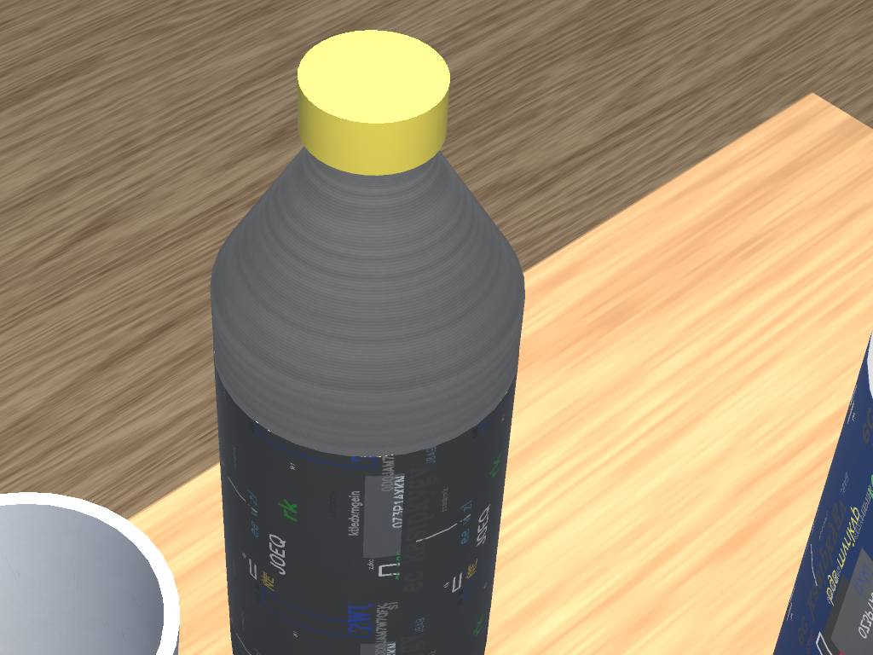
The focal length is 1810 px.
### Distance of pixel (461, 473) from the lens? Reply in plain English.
Maybe 40.0 centimeters.

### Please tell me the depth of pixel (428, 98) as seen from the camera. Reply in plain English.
Roughly 35.2 centimeters.

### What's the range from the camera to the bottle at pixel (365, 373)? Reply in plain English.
It's 37.0 centimeters away.

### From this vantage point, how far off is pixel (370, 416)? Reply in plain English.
Roughly 37.6 centimeters from the viewpoint.

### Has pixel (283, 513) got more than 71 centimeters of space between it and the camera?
No

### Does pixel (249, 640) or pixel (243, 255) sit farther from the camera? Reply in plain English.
The more distant is pixel (249, 640).

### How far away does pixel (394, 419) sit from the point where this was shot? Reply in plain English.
37.7 centimeters, roughly.

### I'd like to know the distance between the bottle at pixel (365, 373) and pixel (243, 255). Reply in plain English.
Approximately 3.8 centimeters.

